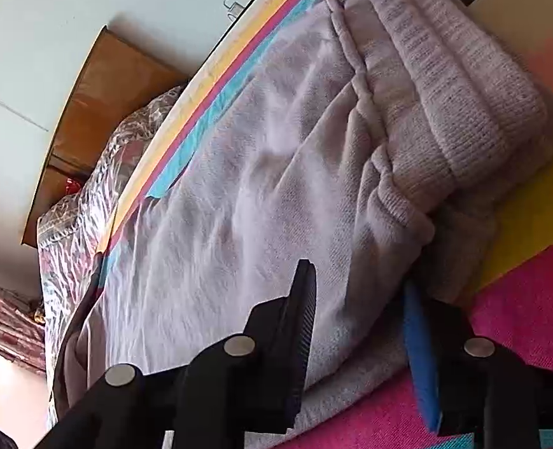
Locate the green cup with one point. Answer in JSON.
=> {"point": null}
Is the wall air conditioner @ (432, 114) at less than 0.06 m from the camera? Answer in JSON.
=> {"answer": null}
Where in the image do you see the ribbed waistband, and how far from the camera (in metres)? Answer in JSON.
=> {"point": [452, 81], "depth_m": 0.115}
